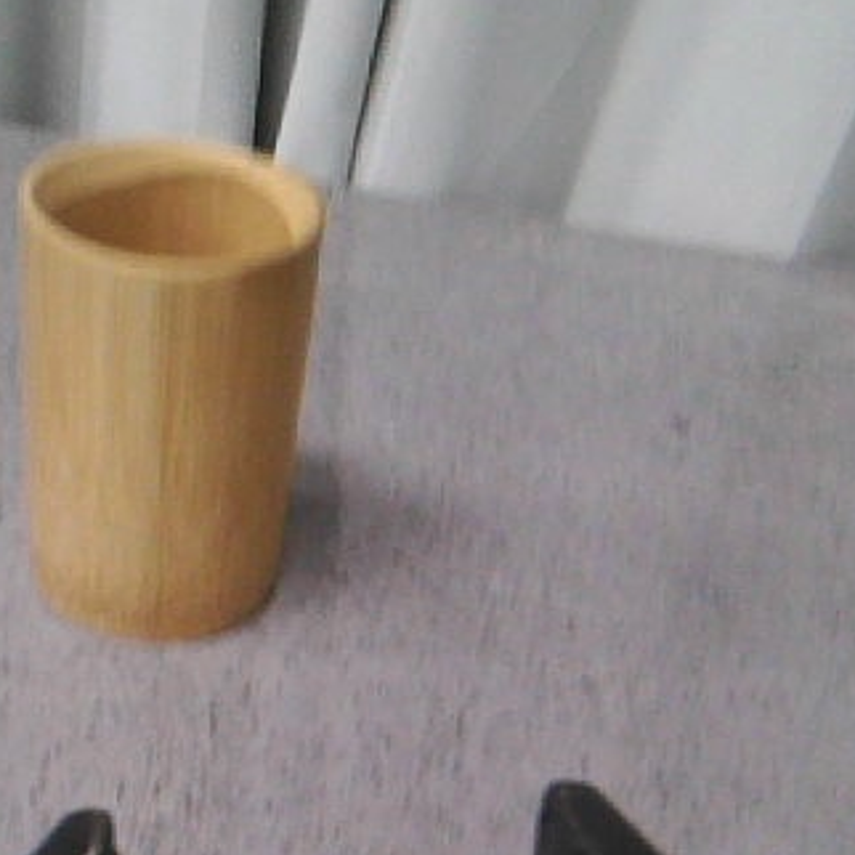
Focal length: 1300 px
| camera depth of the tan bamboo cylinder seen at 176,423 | 34 cm |
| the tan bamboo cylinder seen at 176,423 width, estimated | 8 cm |
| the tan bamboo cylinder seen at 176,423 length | 14 cm |
